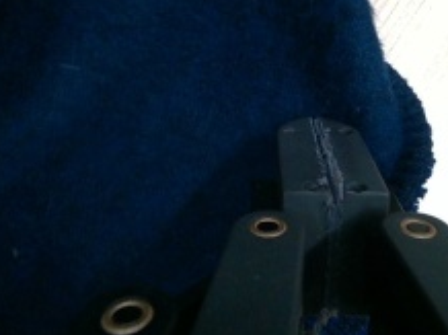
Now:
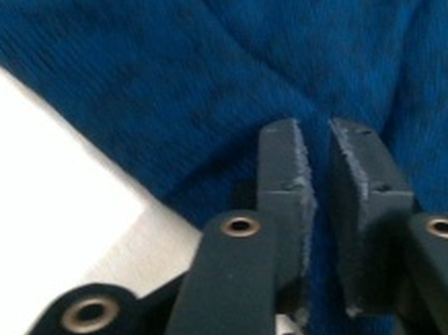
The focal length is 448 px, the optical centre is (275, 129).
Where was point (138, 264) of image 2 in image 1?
out of view
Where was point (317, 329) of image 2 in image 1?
out of view
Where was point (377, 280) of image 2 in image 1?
on the gripper
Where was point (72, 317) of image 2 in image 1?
on the gripper
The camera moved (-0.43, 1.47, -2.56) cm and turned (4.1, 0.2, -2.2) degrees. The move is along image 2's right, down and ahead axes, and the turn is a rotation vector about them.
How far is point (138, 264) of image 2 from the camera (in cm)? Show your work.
Match in image 1: out of view, so can't triangulate
Estimated depth ≈ 12.0 cm
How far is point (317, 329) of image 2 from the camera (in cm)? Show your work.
Match in image 1: out of view, so can't triangulate
Estimated depth ≈ 9.8 cm
